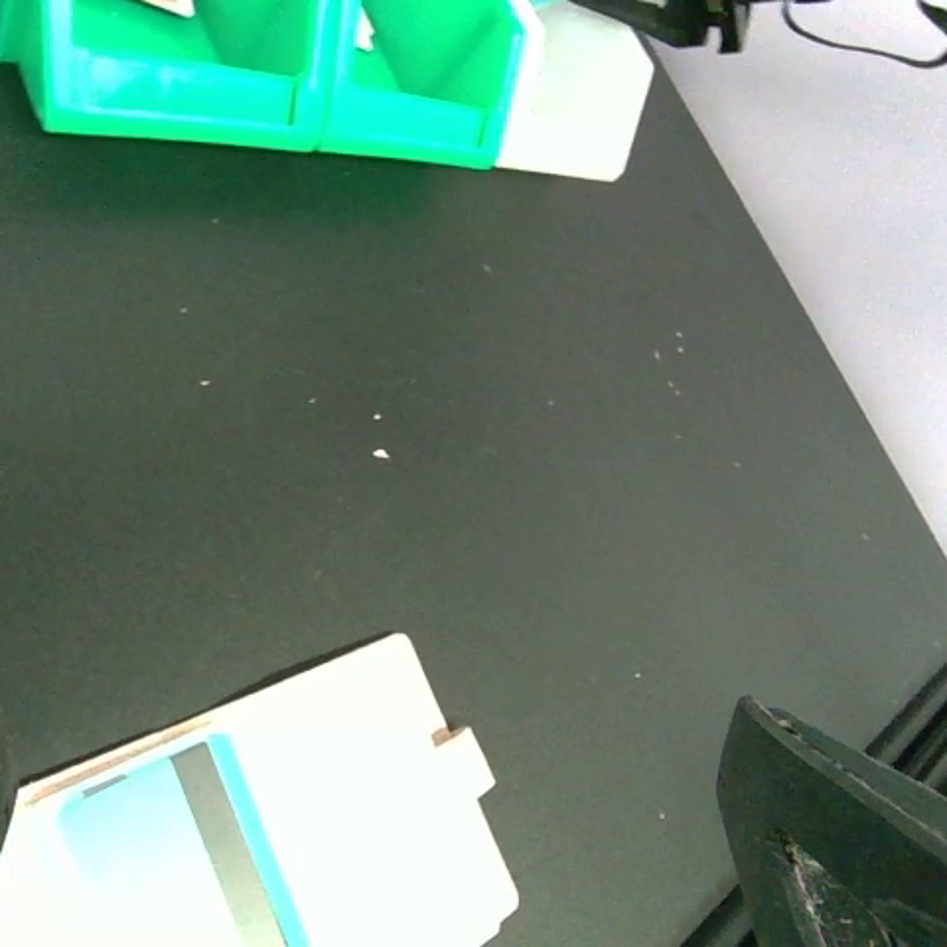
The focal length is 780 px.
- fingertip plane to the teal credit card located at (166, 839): 3.1in.
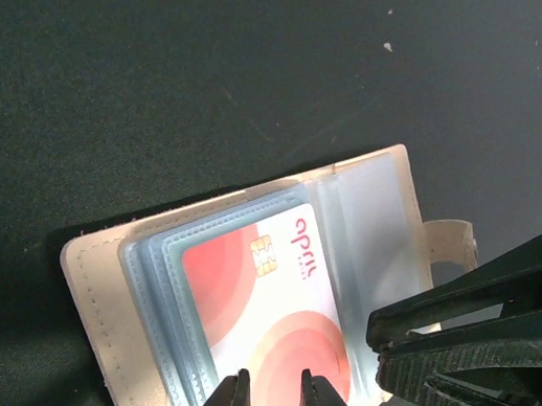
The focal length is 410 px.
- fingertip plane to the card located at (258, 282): 1.5in.
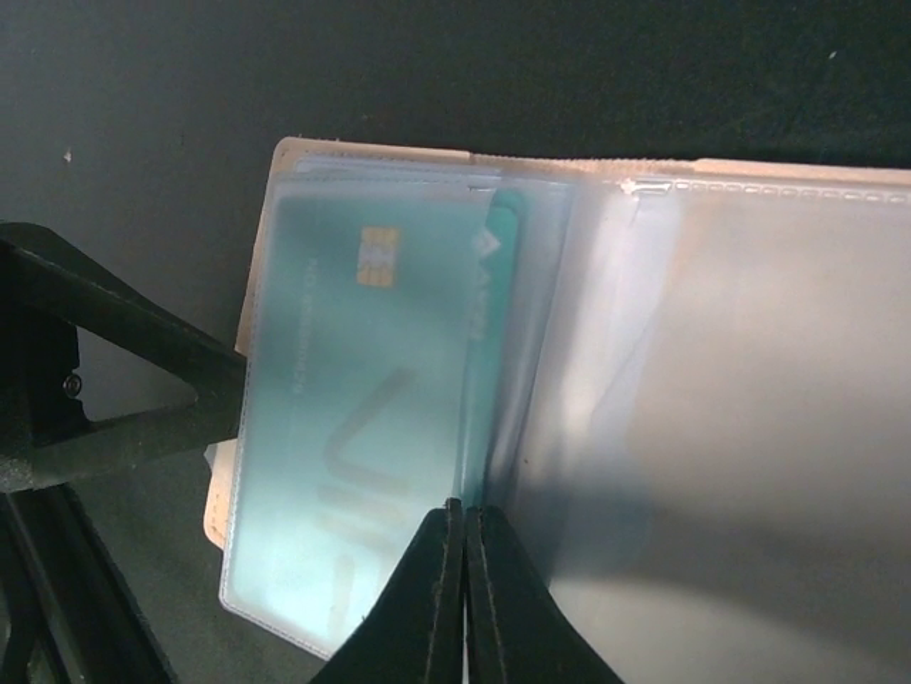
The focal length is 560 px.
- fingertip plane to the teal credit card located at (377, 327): 0.8in.
